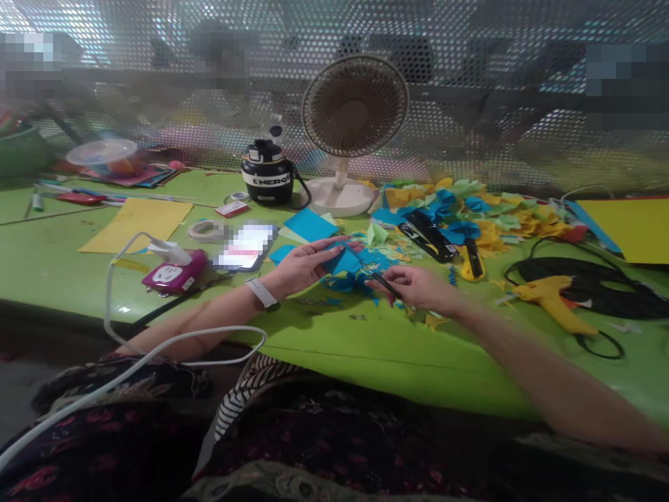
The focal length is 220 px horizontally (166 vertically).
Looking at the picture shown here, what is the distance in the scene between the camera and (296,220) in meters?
0.490

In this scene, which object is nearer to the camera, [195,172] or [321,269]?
[321,269]

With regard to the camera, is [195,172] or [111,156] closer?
[111,156]

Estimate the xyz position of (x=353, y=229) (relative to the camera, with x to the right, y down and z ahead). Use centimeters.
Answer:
(4.1, -6.5, 50.3)

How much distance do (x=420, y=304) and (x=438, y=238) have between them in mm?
231

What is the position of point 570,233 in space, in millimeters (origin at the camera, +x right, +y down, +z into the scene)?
(506, -50, 527)

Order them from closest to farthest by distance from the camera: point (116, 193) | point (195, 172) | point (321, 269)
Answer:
1. point (321, 269)
2. point (116, 193)
3. point (195, 172)

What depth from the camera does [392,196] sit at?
59.9cm

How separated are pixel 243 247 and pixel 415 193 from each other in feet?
1.488

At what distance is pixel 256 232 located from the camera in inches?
17.32

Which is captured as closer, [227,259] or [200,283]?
[200,283]

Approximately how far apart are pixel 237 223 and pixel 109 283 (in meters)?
0.289

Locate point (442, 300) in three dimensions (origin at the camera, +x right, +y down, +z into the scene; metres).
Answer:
(0.125, 0.076, 0.268)

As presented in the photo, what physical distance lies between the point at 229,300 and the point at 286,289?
75mm

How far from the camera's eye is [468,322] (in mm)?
266

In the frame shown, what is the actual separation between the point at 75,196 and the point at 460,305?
86.0 centimetres

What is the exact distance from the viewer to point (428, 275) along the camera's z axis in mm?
287

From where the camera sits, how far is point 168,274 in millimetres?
318

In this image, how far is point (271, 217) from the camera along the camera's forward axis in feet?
1.621

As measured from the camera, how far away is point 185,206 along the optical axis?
1.638ft

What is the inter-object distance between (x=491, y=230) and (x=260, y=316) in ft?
1.701

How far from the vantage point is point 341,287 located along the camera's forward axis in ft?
1.201

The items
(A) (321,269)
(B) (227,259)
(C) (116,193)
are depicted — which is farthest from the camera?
(C) (116,193)
